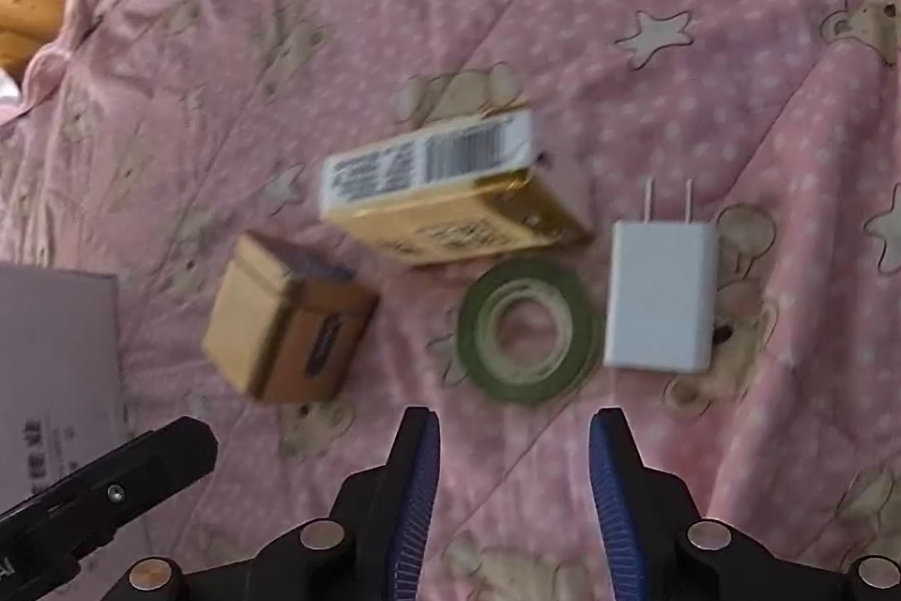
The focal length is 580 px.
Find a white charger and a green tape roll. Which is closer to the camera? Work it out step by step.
White charger: at (662, 297), depth ≈ 15.9 cm
Green tape roll: at (530, 339), depth ≈ 18.9 cm
Comparison: 15.9 < 18.9
Closer: white charger
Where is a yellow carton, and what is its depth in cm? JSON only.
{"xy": [450, 198], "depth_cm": 15.8}
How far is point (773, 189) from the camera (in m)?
0.16
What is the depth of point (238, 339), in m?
0.20
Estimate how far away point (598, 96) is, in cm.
19.2
